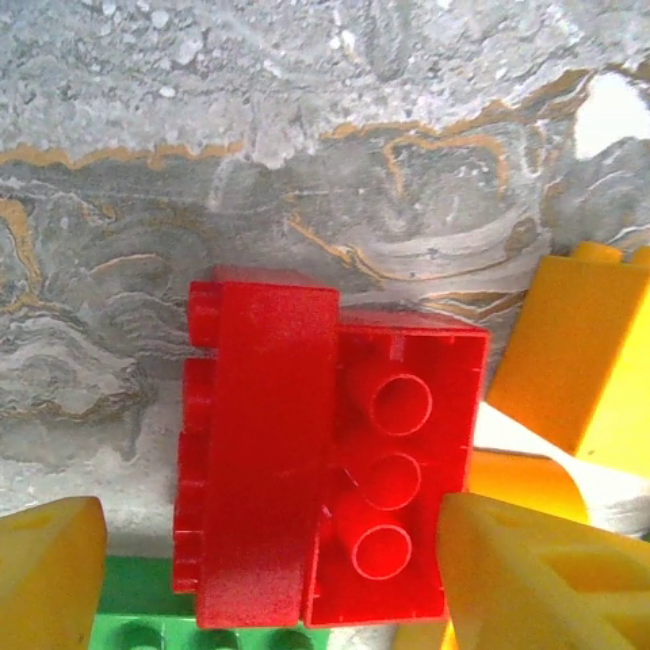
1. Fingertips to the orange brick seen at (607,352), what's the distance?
From the end effector fingertips to the orange brick seen at (607,352) it is 2.8 inches.
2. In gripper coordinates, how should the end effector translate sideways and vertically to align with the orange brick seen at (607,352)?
In the gripper's own frame, pointing the fingers straight at the orange brick seen at (607,352) calls for a shift of 2.5 inches to the right and 0.9 inches up.
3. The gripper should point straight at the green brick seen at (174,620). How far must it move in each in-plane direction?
The sideways and vertical offset from the gripper's axis to the green brick seen at (174,620) is 0.8 inches to the left and 1.2 inches down.
